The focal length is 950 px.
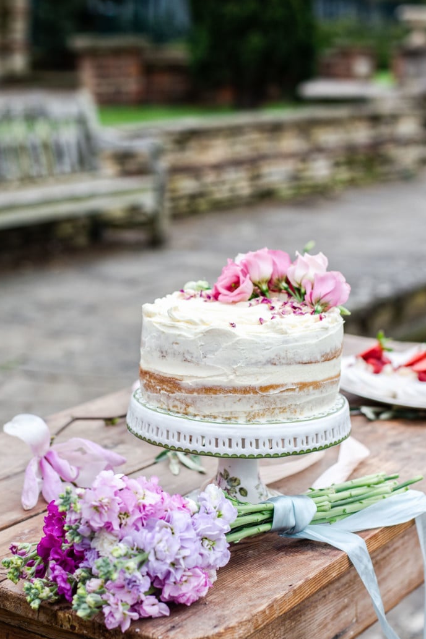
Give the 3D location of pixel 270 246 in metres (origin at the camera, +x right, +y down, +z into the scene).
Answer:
(0.44, -0.57, 7.36)

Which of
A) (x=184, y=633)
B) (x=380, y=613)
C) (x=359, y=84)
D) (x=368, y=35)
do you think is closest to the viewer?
(x=184, y=633)

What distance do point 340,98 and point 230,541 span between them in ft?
35.3

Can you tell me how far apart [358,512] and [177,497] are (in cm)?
47

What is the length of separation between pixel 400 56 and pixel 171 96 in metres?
4.55

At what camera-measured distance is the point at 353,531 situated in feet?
5.72

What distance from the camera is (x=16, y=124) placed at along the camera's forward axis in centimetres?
696

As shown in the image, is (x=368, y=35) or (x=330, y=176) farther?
(x=368, y=35)

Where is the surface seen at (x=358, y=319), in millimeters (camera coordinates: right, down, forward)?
(824, 0, 5388)

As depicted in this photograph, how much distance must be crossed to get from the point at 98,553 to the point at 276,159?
8.48 m

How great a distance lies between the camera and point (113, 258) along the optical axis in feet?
23.0

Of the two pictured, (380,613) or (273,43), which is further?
(273,43)

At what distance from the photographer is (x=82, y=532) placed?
1391mm

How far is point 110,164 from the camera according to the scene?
7.50m

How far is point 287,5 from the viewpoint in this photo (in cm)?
1081

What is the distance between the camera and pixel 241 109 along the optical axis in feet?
38.5

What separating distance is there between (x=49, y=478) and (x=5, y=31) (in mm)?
12785

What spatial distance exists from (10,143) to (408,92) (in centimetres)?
908

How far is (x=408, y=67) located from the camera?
594 inches

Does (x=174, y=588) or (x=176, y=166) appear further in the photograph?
(x=176, y=166)

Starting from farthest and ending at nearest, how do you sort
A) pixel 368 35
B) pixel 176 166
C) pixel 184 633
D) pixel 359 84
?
pixel 368 35, pixel 359 84, pixel 176 166, pixel 184 633

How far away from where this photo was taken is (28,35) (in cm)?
1423

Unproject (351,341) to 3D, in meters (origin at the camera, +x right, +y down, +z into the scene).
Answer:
(0.45, 0.07, 3.11)
